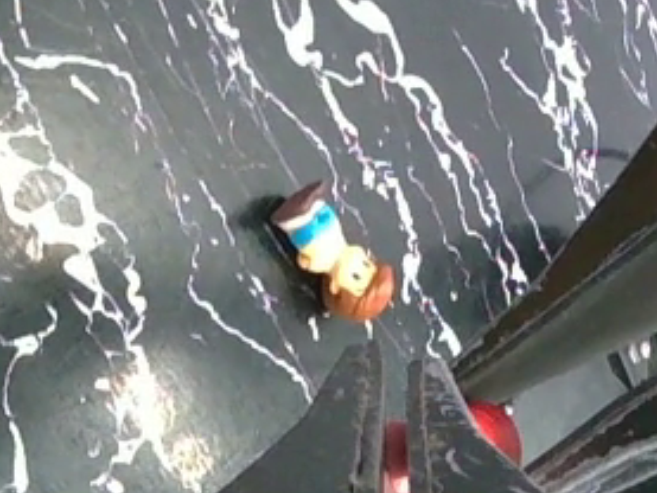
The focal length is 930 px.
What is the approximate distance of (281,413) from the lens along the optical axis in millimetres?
317

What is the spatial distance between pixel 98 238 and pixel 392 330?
132mm

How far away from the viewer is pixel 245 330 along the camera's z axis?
312 millimetres

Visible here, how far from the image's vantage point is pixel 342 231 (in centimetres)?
35.3

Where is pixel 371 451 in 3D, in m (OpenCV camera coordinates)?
(0.005, 0.023, 0.105)

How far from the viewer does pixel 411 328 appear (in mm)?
374

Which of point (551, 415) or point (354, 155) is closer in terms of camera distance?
point (354, 155)

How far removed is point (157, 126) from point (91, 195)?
3.4cm

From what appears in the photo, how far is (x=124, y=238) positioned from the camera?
283 millimetres

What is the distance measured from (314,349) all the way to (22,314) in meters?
0.109

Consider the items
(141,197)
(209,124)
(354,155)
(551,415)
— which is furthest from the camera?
(551,415)

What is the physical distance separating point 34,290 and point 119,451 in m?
0.052

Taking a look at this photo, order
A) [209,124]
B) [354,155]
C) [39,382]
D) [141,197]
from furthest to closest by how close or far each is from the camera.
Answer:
[354,155]
[209,124]
[141,197]
[39,382]

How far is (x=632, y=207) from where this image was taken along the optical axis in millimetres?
163

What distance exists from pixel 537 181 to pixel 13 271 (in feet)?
0.928

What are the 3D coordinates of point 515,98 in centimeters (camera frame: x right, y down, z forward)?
(9.5, -7.5, 46.1)

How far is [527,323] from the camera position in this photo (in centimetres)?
17.5

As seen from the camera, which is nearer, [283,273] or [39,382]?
[39,382]

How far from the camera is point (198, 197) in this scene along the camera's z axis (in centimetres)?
30.6

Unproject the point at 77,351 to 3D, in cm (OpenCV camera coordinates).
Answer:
(-7.0, 3.0, 26.6)

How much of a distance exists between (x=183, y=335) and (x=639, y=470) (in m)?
0.159

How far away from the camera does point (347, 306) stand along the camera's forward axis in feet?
1.074
